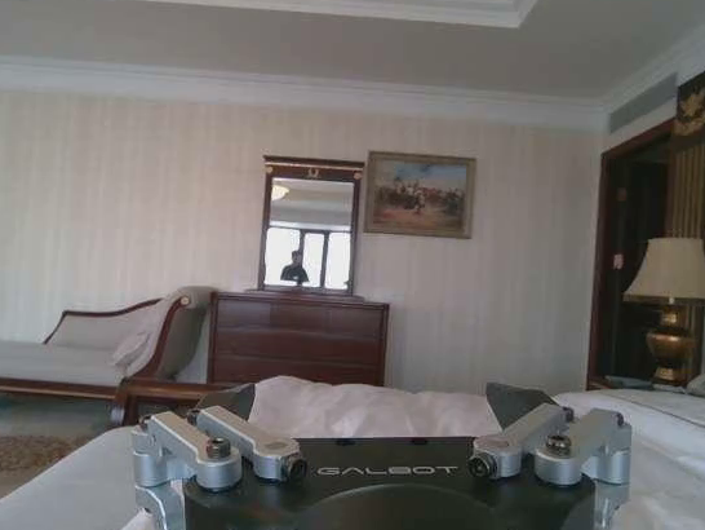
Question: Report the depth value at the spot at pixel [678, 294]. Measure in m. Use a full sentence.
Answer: The distance between the lens and the spot at pixel [678, 294] is 2.409 meters.

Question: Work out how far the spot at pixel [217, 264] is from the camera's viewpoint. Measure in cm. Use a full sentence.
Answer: From where the picture was taken, the spot at pixel [217, 264] is about 372.2 centimeters away.

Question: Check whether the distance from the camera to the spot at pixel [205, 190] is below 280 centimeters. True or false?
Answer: false

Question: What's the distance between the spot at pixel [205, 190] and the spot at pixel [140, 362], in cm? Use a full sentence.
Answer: The vector from the spot at pixel [205, 190] to the spot at pixel [140, 362] has a length of 137.0 centimeters.

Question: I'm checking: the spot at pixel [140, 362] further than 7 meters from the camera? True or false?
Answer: false

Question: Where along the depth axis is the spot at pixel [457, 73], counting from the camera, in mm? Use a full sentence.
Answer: From where the picture was taken, the spot at pixel [457, 73] is about 3538 millimeters away.

